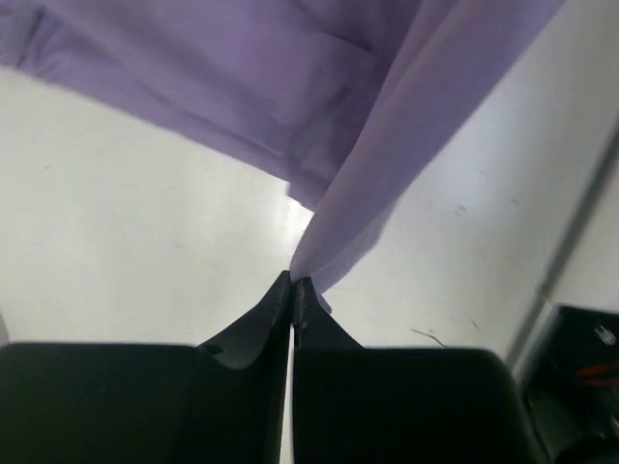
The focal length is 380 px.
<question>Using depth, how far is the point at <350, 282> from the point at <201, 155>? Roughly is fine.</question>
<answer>~6 in</answer>
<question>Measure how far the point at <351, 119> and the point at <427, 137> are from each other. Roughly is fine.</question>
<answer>~2 in</answer>
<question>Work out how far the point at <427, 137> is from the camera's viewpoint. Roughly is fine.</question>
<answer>~10 in</answer>
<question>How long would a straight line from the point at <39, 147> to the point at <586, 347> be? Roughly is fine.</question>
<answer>~19 in</answer>
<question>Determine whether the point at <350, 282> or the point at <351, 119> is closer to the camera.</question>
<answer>the point at <351, 119></answer>
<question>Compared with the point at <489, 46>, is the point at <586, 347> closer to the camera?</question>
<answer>no</answer>
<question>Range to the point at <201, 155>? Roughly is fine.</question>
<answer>~11 in</answer>
